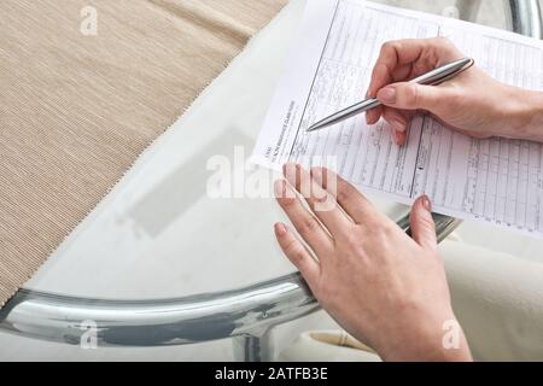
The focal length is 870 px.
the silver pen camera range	653 mm
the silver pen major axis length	135 mm
